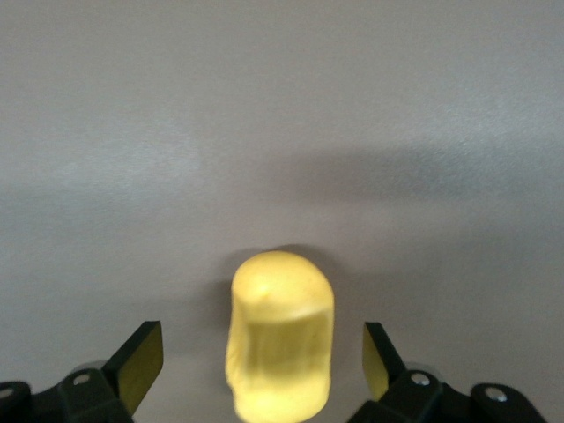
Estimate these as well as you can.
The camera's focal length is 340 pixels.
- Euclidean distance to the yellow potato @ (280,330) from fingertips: 1.6 cm
